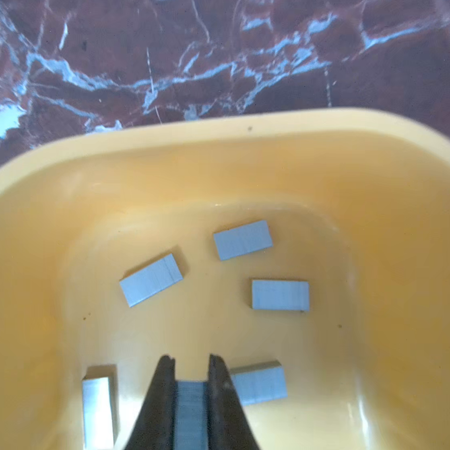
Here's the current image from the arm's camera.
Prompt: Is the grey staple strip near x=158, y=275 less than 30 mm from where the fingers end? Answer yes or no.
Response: no

